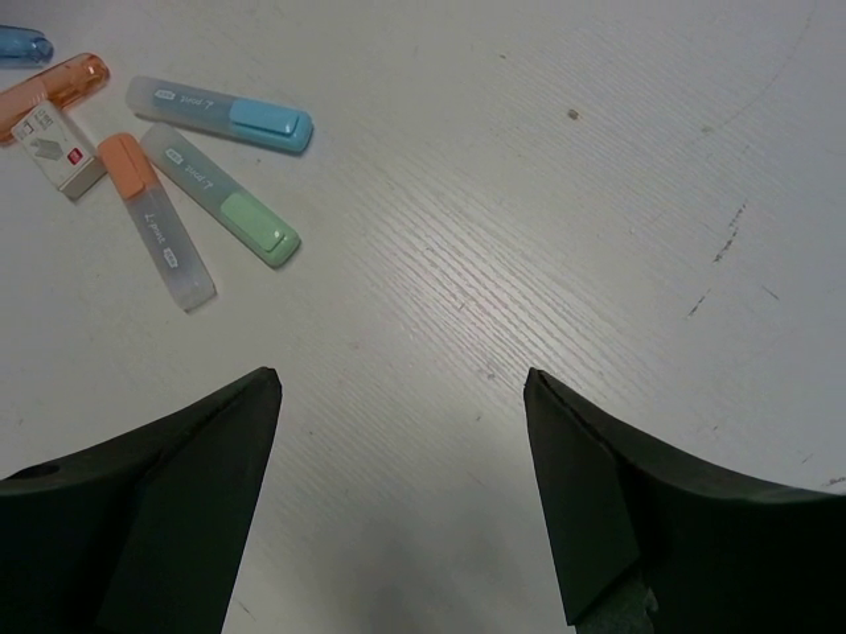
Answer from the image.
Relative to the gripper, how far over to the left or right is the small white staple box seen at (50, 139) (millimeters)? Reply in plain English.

Relative to the jaws, the side-to-side position of the small white staple box seen at (50, 139) is 221 mm left.

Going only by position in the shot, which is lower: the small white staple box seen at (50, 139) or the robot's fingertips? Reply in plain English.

The robot's fingertips are lower in the shot.

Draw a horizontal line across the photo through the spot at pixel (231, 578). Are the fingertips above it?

Yes.

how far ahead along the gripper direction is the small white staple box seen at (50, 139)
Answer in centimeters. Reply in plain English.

Only counting the approach direction, the small white staple box seen at (50, 139) is forward of the fingertip plane by 20 cm.

